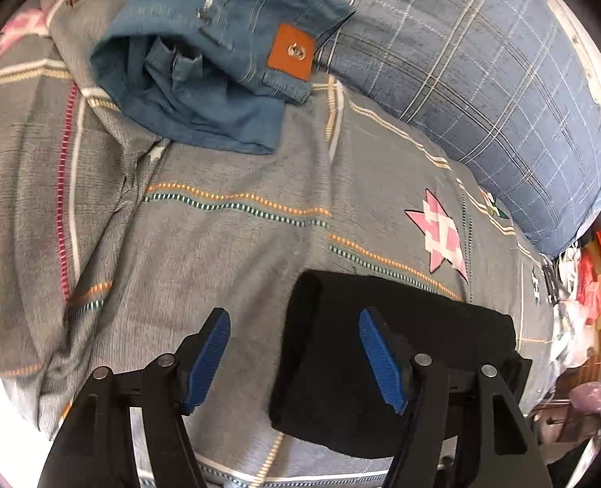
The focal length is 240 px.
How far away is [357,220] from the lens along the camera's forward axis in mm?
203

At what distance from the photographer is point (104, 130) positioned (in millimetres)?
120

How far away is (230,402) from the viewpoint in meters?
0.127

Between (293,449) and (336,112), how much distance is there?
32.1 centimetres

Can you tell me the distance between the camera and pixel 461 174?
1.116 ft

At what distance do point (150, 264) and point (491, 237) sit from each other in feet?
1.446

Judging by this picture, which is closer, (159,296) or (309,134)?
(159,296)

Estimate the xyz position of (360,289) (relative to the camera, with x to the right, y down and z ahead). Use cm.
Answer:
(3.9, 2.9, 15.3)

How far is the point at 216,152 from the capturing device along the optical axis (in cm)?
18.3

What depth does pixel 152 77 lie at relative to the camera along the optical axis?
0.134m

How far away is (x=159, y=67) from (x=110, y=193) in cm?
10.2

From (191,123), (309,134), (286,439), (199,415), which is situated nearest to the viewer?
(199,415)

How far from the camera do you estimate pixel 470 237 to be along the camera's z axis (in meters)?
0.270

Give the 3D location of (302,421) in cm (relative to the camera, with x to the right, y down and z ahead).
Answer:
(0.2, 10.6, 11.9)

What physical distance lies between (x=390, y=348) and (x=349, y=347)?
0.206 feet

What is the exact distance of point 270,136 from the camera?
0.199m

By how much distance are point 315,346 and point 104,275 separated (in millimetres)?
139

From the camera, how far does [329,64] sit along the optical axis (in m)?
0.279

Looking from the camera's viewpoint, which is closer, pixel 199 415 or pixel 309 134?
pixel 199 415

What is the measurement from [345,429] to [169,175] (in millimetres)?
217

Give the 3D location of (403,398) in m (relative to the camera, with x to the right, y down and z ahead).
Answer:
(0.033, 0.048, 0.060)

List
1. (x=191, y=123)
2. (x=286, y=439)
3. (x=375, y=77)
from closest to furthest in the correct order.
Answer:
(x=286, y=439), (x=191, y=123), (x=375, y=77)

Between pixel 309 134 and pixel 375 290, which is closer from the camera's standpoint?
pixel 375 290
